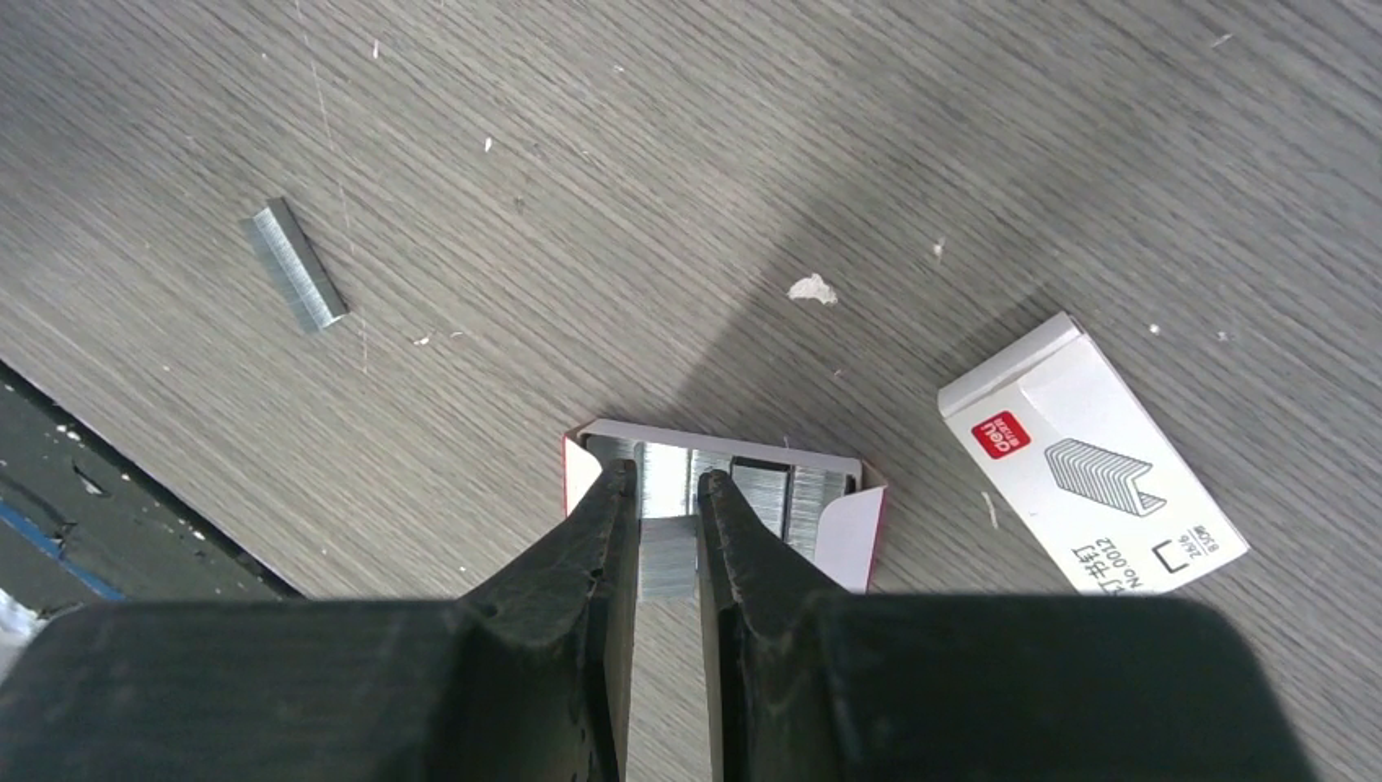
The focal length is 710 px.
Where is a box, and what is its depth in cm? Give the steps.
Pixel: (1043, 414)
Opposite edges: (997, 353), (1175, 587)
Size in pixels = sqrt((1175 - 997)**2 + (587 - 353)**2) = 294 px
Physical size ~ 5.8 cm
Depth = focal length * physical size / size in pixels = 710 * 5.8 / 294 = 14.0 cm
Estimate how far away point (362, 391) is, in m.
0.20
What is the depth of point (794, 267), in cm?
15.5
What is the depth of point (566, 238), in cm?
16.8
